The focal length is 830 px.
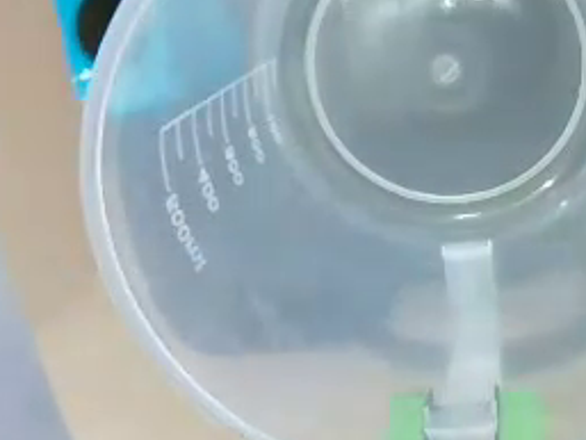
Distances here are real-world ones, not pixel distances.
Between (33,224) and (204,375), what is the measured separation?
0.303 m

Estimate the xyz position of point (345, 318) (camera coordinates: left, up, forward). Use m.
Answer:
(-0.010, -0.018, 0.154)

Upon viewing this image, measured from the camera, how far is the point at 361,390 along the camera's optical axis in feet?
0.444

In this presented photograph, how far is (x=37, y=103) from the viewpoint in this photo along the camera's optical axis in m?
0.373

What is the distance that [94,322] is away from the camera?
40.5cm

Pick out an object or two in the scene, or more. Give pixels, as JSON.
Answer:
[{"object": "clear measuring beaker", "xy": [436, 119]}]

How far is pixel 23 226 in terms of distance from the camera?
1.310 ft

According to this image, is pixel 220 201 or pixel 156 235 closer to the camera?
pixel 156 235

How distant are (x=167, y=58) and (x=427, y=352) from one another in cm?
7.0

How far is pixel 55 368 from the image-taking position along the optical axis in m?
0.425

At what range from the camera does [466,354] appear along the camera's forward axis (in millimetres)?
146

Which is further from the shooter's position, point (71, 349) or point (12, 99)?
point (71, 349)

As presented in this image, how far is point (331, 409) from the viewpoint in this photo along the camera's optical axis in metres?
0.129

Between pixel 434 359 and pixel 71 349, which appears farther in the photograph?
pixel 71 349

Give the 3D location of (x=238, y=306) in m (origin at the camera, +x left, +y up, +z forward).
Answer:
(0.009, -0.014, 0.135)

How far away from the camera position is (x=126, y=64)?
10.7cm

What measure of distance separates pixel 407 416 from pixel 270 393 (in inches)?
0.89
